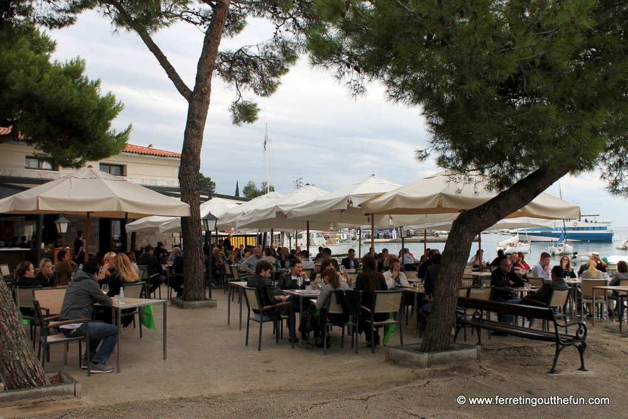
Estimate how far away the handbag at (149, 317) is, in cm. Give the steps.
Endpoints: (145, 305), (149, 329)
Physical size: about 31.7 cm
Apparent size = sqrt((149 - 145)^2 + (329 - 305)^2) = 24 px
Focal length: about 520 px
Distance = focal length * physical size / apparent size = 520 * 31.7 / 24 = 686.8 cm
